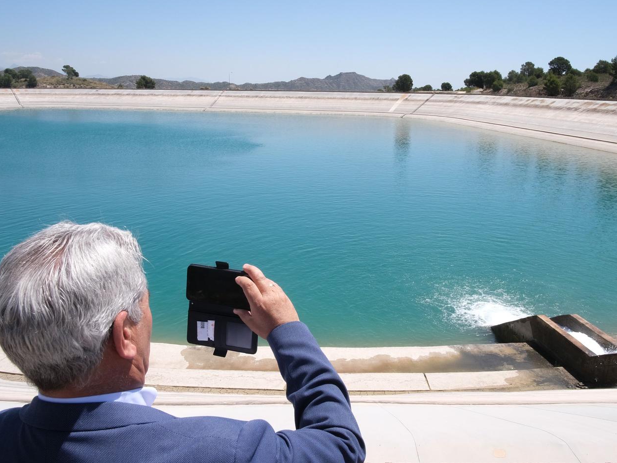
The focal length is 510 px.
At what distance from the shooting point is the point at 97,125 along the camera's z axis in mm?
41511

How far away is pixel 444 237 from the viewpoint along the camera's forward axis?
45.4ft

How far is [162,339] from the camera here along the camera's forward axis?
8.83 metres

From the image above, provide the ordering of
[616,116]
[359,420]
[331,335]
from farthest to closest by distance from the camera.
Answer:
[616,116] > [331,335] > [359,420]

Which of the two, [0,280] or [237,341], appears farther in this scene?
[237,341]

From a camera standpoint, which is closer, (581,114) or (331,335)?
(331,335)

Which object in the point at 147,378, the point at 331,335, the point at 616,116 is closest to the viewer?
the point at 147,378

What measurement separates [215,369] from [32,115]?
51.5 metres

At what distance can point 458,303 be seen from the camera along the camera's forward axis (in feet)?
32.6

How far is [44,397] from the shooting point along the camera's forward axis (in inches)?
48.7

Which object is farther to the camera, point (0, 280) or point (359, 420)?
point (359, 420)

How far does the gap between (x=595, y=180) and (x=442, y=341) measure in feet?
56.9

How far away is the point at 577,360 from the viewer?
21.3 ft

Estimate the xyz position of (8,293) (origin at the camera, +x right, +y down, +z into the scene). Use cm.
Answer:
(-69, 14, 123)

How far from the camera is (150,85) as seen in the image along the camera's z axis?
69.8 meters

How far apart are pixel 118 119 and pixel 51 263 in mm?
50319

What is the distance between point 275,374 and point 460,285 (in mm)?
5701

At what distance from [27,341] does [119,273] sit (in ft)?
0.80

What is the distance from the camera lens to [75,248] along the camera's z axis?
1284 millimetres

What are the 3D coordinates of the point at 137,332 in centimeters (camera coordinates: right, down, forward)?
(-44, 26, 135)

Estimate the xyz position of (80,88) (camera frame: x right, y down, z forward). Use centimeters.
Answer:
(-2765, -1746, 6300)

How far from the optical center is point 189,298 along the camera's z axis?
166 cm

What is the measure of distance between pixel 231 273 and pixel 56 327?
1.96 ft
